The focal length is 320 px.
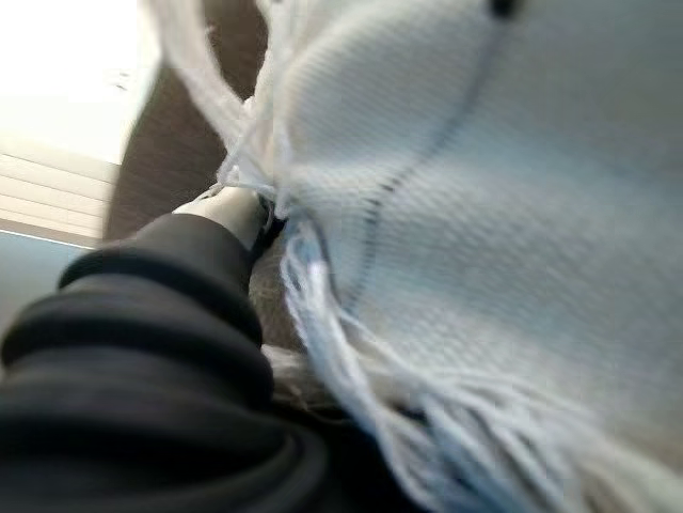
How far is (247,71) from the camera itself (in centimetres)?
45.5

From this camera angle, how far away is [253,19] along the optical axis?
393mm

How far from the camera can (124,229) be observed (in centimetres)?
64.1
